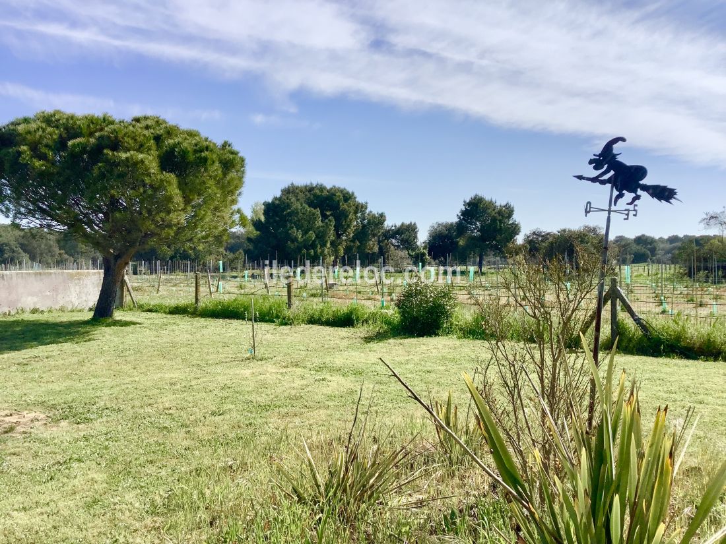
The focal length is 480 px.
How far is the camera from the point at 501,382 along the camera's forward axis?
459cm

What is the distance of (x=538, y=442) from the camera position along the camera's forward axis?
2.39 metres

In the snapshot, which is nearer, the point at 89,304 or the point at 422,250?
the point at 89,304

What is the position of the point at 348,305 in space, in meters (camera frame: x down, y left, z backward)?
(0.78, 0.35, -11.23)

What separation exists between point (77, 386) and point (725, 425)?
6967 millimetres

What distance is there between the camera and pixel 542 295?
9.66ft

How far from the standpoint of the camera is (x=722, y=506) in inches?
90.2

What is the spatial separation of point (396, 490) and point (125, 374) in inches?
209

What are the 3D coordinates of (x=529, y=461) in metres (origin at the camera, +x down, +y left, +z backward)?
(0.91, -0.80, -2.32)

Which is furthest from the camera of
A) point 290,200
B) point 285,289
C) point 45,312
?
point 290,200

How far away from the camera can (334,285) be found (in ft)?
89.5

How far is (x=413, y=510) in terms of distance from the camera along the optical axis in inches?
96.0

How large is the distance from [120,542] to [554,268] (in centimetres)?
295

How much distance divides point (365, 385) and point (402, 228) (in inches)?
1580

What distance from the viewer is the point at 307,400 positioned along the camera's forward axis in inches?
203

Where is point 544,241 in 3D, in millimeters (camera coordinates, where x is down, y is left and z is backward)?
(-2199, -13170, -34969)

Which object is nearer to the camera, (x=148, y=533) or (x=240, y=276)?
(x=148, y=533)

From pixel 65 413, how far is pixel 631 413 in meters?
5.26

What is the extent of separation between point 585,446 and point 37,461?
3957 mm

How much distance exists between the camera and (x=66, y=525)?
2676 mm

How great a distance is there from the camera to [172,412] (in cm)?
482

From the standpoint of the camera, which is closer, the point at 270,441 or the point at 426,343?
the point at 270,441

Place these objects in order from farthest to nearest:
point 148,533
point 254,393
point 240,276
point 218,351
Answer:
point 240,276
point 218,351
point 254,393
point 148,533
